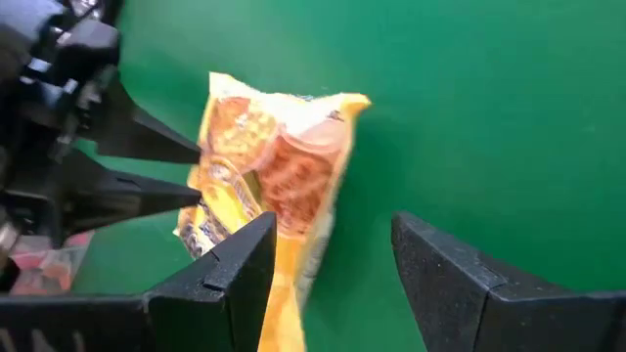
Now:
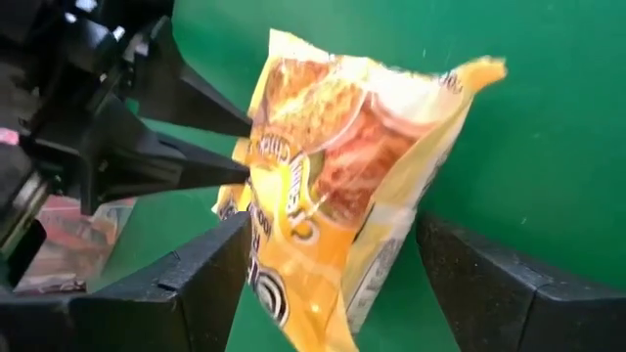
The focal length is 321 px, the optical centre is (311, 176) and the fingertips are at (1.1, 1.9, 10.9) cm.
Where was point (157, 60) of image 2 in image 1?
[109, 106]
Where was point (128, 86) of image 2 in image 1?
[85, 129]
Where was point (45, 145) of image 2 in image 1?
[17, 194]
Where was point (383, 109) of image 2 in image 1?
[292, 132]
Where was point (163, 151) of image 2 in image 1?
[121, 186]
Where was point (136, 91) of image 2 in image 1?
[93, 132]
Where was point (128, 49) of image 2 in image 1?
[81, 98]
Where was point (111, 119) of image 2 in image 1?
[71, 166]
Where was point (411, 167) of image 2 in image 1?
[326, 180]
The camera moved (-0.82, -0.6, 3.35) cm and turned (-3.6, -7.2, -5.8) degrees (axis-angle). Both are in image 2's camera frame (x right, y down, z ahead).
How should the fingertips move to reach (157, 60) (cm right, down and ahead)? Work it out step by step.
In image 1: (109, 106)
Lens distortion: small, but the point shifts too little to triangulate reliably
Estimated depth ≈ 17.3 cm
Right of the camera ≈ -8.4 cm
Down from the camera ≈ -6.4 cm
From the fingertips = (right, down, depth) − fingertips = (-8.4, -6.4, 17.3) − (1.1, 1.9, 10.9) = (-9.5, -8.3, 6.4) cm
If I closed now, would that point be between the fingertips? no
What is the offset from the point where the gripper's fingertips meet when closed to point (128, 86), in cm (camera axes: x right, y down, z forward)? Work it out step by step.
In image 1: (85, 129)
Lens distortion: small
Corrected for the turn = (85, 129) rotated by (3.6, 7.2, 5.8) degrees = (145, 93)
Parallax in x = 145 − 128 = 17 px
Pixels from centre = 145 − 311 = -166 px
Depth = (focal length × move right − pixels from centre × move ahead) ÷ parallax = (321 × (-0.82) − (-166) × 3.35) ÷ 17 = (-263.22 − (-556.1)) ÷ 17 = 292.88 ÷ 17 = 17.2 cm
Right of the camera = (x − centre x) × depth ÷ focal length = (128 − 311) × 17.2 ÷ 321 = -9.8 cm
Down from the camera = (y − centre y) × depth ÷ focal length = (86 − 176) × 17.2 ÷ 321 = -4.8 cm
From the fingertips = (right, down, depth) − fingertips = (-9.8, -4.8, 17.2) − (1.1, 1.9, 10.9) = (-10.9, -6.7, 6.3) cm
If I closed now, would that point be between the fingertips? no
